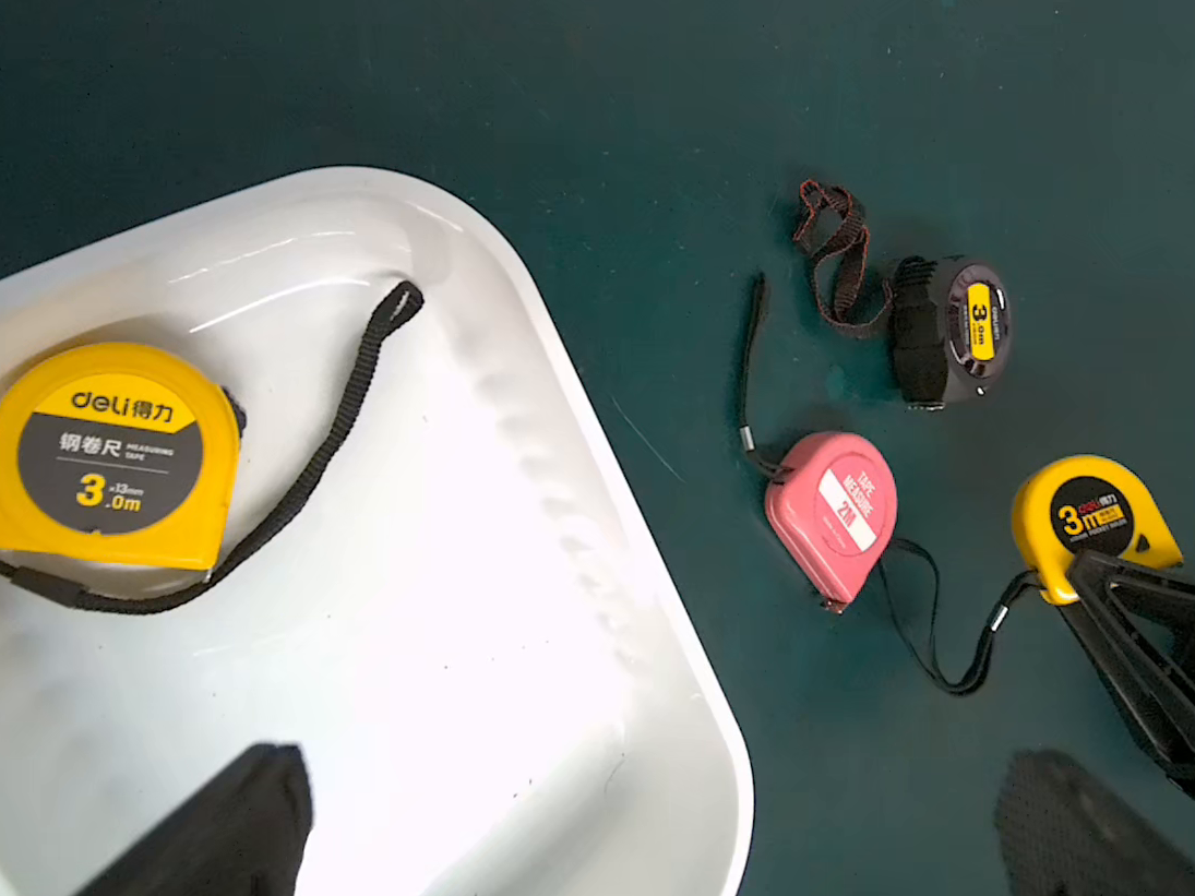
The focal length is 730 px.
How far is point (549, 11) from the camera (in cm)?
28.2
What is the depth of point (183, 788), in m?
0.216
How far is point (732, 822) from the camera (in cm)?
23.5
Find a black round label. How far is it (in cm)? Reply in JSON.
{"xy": [105, 474], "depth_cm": 19.0}
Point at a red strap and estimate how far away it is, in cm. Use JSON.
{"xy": [847, 242], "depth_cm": 33.6}
